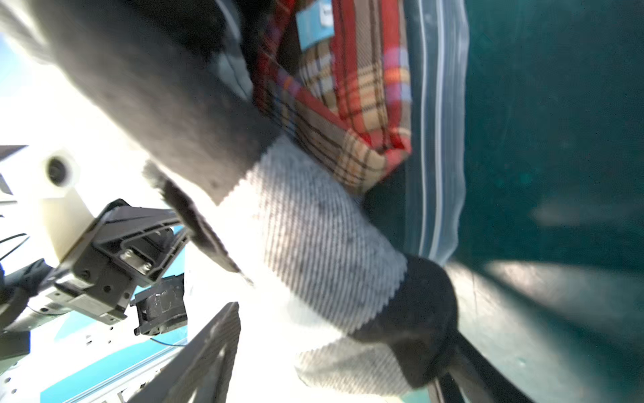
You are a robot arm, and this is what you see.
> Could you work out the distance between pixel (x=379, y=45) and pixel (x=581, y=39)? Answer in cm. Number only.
6.5
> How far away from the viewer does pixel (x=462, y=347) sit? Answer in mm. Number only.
69
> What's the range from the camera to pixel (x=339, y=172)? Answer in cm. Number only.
11.6
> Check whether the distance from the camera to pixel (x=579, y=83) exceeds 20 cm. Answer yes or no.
No.
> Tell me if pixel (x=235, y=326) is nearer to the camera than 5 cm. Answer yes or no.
No.
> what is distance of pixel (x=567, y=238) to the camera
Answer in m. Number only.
0.078
